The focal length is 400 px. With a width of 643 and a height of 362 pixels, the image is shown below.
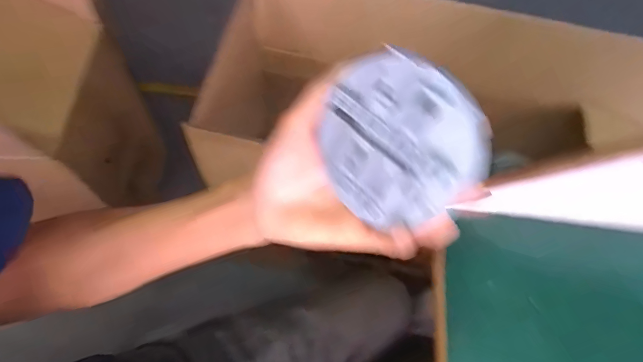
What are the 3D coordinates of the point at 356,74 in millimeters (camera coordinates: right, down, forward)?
(21, -65, 247)

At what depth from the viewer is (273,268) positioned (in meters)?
1.043

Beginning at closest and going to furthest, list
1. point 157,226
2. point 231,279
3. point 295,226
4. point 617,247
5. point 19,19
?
point 295,226, point 157,226, point 617,247, point 19,19, point 231,279

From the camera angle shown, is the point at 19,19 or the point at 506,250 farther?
the point at 19,19

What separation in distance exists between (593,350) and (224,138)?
0.496 metres

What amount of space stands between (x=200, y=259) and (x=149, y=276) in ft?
0.149

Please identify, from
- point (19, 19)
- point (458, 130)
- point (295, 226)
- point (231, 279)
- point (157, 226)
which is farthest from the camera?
point (231, 279)

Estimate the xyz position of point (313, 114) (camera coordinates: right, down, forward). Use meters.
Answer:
(-0.005, -0.045, 0.275)

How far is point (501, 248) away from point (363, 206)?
0.350 metres

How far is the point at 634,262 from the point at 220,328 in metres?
0.490

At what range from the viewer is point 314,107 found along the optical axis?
10.78 inches

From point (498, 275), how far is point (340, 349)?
0.229 meters

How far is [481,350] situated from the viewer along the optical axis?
492 millimetres

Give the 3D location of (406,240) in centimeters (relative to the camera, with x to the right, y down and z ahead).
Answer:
(5.2, 3.6, 24.7)

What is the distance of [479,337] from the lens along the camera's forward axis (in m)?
0.499

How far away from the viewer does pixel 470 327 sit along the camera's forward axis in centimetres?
50.8

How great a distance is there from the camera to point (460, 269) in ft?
1.739

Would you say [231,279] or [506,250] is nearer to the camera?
[506,250]

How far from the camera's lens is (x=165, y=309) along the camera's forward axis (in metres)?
1.018

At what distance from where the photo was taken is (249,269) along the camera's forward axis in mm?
1044

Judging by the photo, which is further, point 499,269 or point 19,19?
point 19,19

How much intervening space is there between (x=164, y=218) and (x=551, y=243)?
0.446m

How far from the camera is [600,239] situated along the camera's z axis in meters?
0.475
